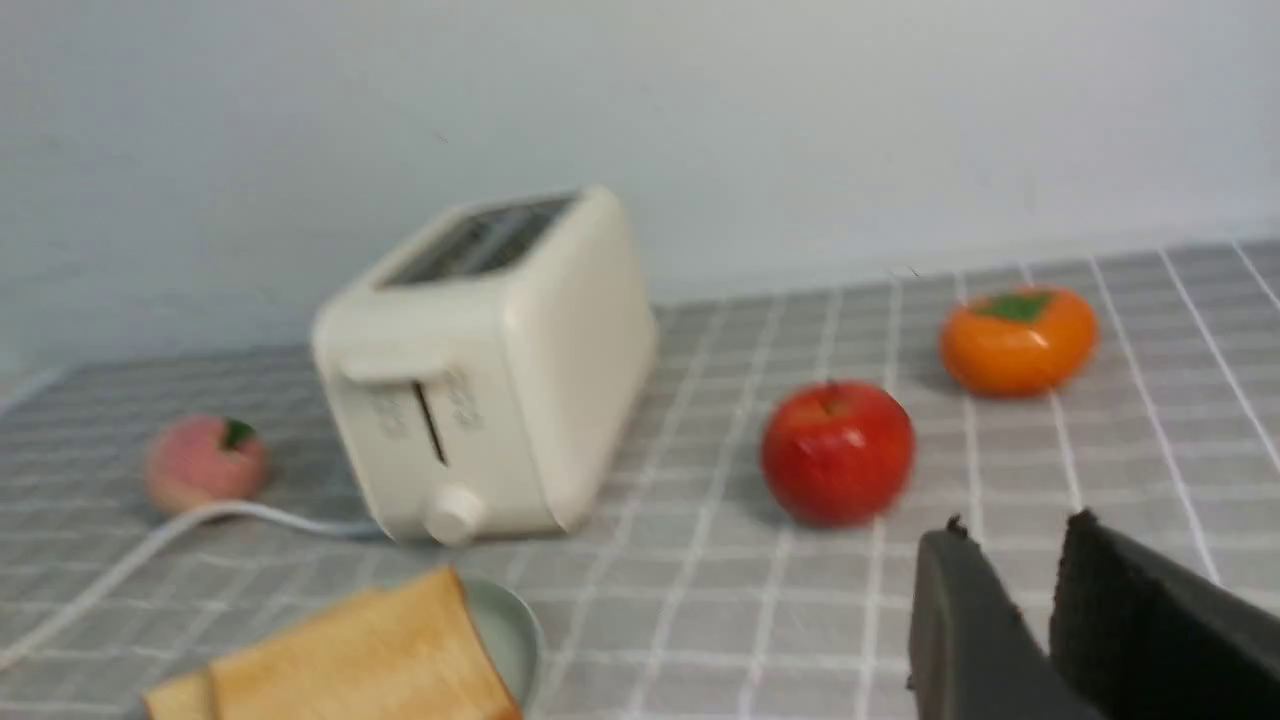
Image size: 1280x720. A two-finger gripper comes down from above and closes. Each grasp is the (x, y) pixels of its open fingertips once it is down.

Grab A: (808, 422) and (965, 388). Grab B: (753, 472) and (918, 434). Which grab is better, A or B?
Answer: B

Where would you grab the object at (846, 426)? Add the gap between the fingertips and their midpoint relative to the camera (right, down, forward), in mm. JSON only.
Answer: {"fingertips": [[755, 476], [921, 436]], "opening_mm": 90, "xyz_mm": [95, 43, 481]}

